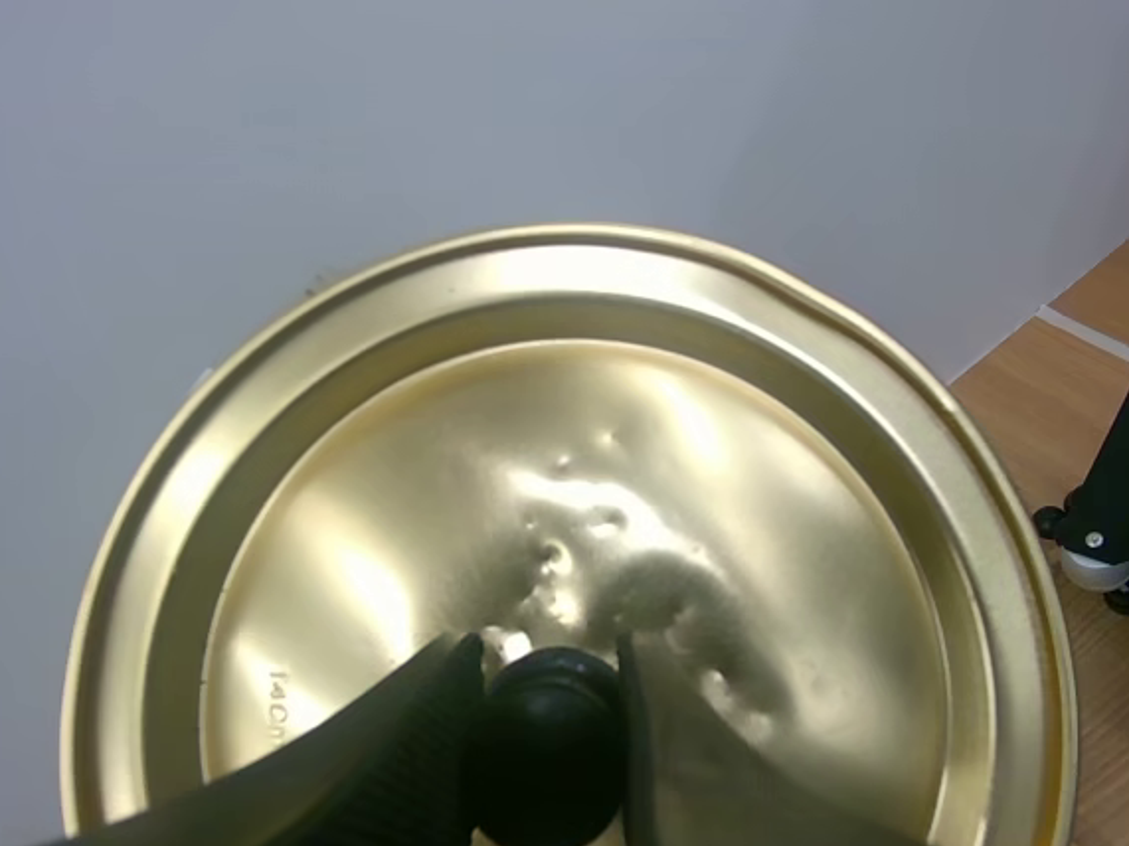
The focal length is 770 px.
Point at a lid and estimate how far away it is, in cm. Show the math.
Pixel: (532, 435)
Endpoints: (124, 502), (1058, 614)
Span in pixels = √((1058 − 124)² + (614 − 502)²) = 941 px
Real span ≈ 16.2 cm
Distance = focal length × real span / span in pixels = 770 × 16.2 / 941 = 13.3 cm
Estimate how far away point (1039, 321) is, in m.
0.592
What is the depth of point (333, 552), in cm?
14.2
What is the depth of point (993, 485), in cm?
13.0
